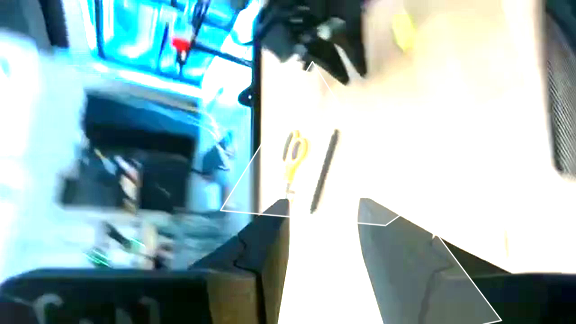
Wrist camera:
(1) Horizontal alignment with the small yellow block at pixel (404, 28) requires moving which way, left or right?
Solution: right
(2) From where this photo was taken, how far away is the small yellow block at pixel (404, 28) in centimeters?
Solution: 37.5
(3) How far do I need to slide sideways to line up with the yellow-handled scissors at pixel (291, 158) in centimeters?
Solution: left: 0.9
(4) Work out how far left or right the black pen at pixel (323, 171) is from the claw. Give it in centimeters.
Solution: right: 4.1
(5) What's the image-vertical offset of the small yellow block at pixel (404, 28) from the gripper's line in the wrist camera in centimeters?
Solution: up: 9.3
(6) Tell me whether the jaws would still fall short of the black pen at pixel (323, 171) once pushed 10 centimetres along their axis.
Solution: Yes.
